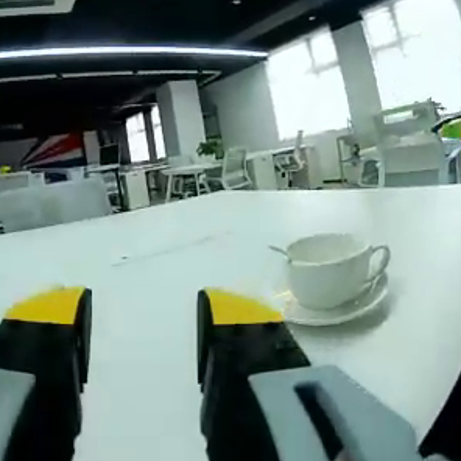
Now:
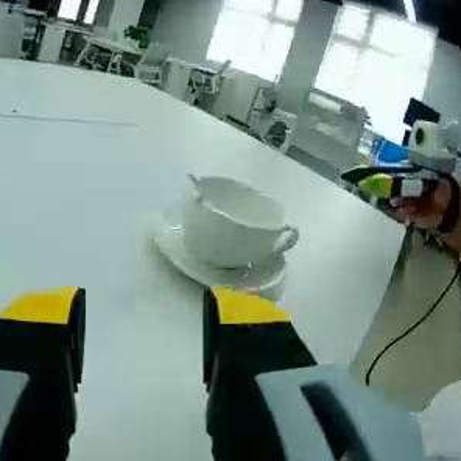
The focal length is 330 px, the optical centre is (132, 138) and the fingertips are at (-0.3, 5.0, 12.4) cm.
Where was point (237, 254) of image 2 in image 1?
[341, 290]
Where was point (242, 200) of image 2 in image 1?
[319, 245]
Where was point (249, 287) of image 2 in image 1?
[358, 310]
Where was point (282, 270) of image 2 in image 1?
[386, 284]
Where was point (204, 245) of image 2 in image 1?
[311, 296]
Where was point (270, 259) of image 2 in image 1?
[373, 281]
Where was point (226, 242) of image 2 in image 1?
[327, 284]
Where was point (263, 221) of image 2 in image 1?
[346, 253]
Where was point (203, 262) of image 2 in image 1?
[317, 310]
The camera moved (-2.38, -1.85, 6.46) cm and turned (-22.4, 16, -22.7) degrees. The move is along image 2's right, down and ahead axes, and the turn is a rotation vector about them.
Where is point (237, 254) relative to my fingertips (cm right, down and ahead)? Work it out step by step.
Same point in image 1: (341, 290)
Lens distortion: too large to triangulate
Depth ≈ 27.3 cm
Right of the camera ≈ 9.5 cm
Down from the camera ≈ 10.5 cm
From the fingertips = (right, down, depth) - fingertips = (9.5, 10.5, 27.3) - (-0.3, 5.0, 12.4) = (9.8, 5.5, 14.9) cm
If I closed now, would that point be between the fingertips? no
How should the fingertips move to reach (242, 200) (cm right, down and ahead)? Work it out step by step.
Same point in image 1: (319, 245)
Lens distortion: too large to triangulate
Depth ≈ 32.8 cm
Right of the camera ≈ 11.5 cm
Down from the camera ≈ 6.5 cm
From the fingertips = (right, down, depth) - fingertips = (11.5, 6.5, 32.8) - (-0.3, 5.0, 12.4) = (11.8, 1.5, 20.4) cm
If I closed now, would that point be between the fingertips? no
